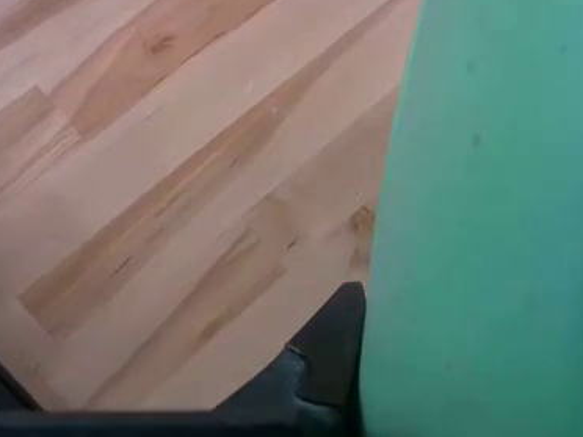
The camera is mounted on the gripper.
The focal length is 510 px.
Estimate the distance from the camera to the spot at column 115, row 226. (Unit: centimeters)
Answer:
30.3 centimeters
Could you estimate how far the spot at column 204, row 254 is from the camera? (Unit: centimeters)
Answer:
30.4 centimeters
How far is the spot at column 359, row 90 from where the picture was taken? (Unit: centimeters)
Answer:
31.5 centimeters
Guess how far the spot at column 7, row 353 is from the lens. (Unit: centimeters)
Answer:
29.6 centimeters
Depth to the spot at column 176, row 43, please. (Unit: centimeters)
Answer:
31.1 centimeters
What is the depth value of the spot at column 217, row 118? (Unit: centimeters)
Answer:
31.0 centimeters
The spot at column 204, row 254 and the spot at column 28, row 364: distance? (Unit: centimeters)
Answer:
11.2 centimeters
